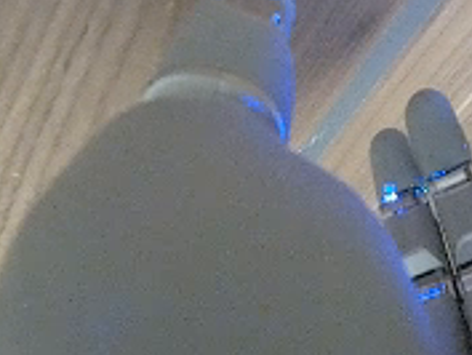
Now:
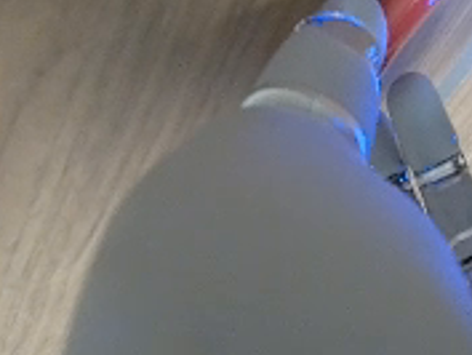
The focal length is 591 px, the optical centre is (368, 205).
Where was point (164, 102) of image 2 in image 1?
out of view
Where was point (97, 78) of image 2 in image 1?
out of view
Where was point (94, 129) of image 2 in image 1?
out of view
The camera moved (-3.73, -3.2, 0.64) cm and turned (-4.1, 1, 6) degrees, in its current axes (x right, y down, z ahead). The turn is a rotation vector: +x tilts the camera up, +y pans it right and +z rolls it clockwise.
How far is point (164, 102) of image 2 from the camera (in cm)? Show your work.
Match in image 1: out of view, so can't triangulate
Depth ≈ 13.1 cm
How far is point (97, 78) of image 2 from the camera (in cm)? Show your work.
Match in image 1: out of view, so can't triangulate
Depth ≈ 11.4 cm
